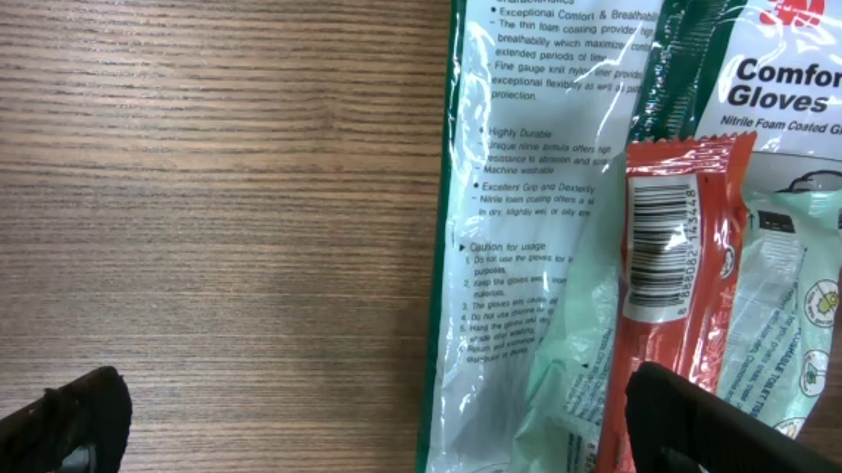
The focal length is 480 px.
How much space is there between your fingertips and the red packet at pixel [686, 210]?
3.0 inches
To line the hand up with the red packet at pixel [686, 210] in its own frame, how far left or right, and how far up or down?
Right by 2.6 inches; up by 1.2 inches
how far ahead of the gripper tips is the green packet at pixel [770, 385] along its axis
1.0 inches
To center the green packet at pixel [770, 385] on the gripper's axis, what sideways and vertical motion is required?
Right by 4.2 inches; down by 0.9 inches
